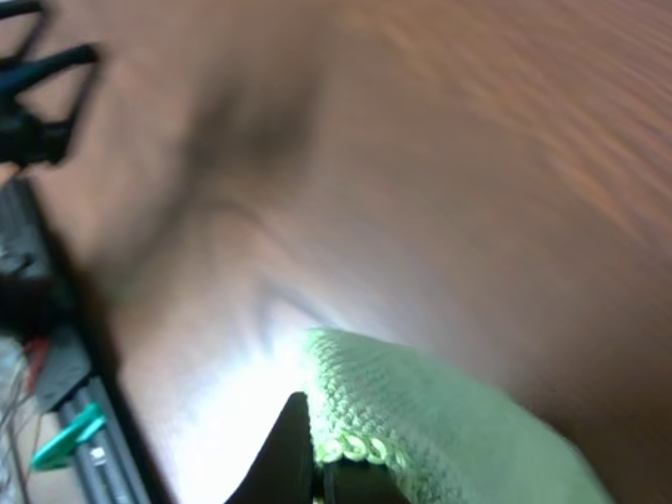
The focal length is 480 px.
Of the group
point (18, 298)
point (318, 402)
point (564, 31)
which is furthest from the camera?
point (18, 298)

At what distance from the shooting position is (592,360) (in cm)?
29.8

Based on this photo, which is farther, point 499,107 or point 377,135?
point 377,135

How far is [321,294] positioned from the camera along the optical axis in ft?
1.246

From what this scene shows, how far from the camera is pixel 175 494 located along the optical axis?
0.379 meters

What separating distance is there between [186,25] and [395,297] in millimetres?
401

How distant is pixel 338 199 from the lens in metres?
0.396

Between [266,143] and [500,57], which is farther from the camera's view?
[266,143]

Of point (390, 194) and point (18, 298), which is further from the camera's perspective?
point (18, 298)

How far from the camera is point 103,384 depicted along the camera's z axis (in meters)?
0.417

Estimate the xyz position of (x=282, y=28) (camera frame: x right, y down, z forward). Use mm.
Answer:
(-54, -222, 475)

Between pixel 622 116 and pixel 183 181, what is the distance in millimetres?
372

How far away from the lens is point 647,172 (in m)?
0.316

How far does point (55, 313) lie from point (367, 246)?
305mm

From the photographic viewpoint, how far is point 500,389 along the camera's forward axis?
1.019 feet

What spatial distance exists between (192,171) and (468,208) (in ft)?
0.881

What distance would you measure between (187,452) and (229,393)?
0.195 ft

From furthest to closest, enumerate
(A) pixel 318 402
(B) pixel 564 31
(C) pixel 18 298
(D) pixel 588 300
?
(C) pixel 18 298 > (B) pixel 564 31 > (D) pixel 588 300 > (A) pixel 318 402

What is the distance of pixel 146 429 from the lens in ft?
1.334

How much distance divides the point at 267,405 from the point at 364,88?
0.907 feet

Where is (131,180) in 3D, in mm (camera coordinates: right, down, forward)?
(-217, -76, 498)

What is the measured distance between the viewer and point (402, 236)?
366 millimetres

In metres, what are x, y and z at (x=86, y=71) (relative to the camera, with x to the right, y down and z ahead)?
(-0.166, -0.120, 0.311)
